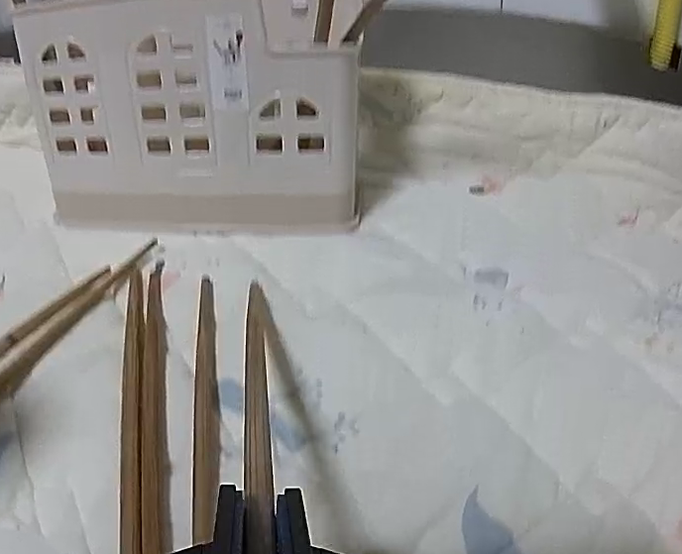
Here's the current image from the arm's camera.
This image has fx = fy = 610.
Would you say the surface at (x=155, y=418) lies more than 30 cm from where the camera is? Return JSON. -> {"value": false}
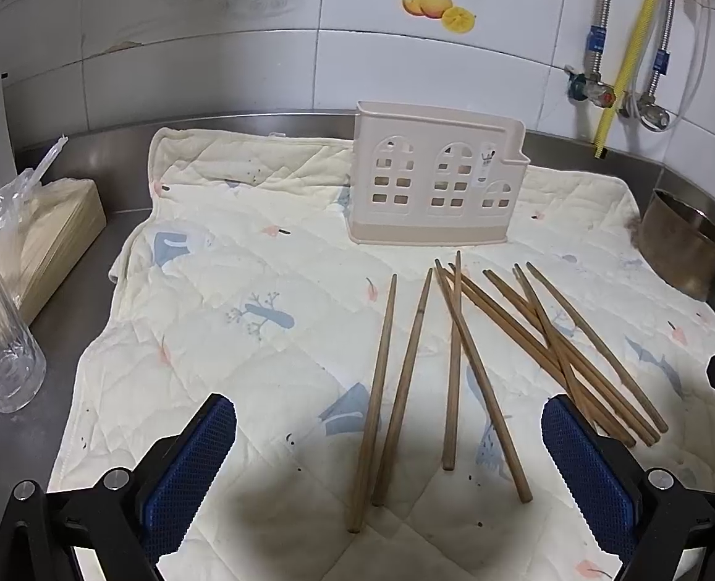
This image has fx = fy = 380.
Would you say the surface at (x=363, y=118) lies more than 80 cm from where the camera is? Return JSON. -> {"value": false}
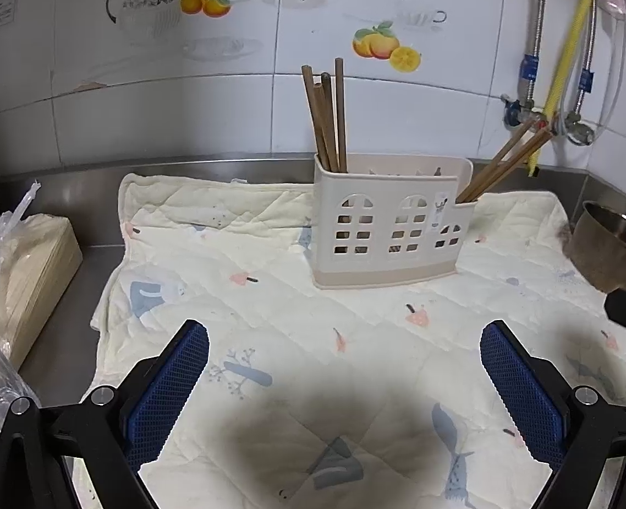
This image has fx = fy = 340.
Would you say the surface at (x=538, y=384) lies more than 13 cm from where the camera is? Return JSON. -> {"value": false}
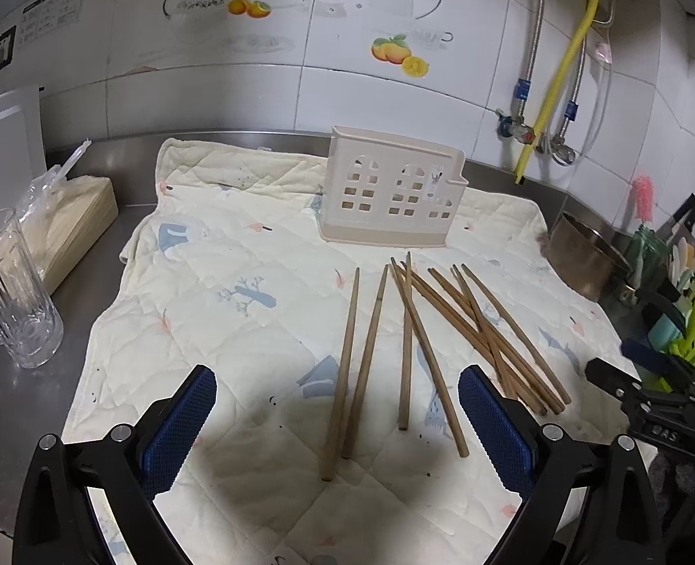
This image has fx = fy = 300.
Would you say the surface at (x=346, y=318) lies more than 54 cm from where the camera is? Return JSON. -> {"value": false}
